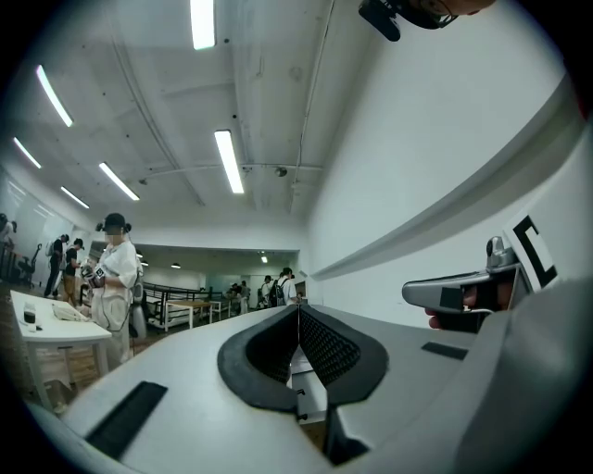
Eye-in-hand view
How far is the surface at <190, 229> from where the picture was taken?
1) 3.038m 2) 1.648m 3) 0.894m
1) 3.038m
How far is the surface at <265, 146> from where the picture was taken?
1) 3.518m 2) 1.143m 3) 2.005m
3) 2.005m
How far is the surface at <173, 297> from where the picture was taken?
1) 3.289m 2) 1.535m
1) 3.289m
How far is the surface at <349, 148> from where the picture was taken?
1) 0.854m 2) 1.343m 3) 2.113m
2) 1.343m
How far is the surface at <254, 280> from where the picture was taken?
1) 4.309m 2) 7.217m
1) 4.309m
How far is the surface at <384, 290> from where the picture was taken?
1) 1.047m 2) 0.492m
1) 1.047m
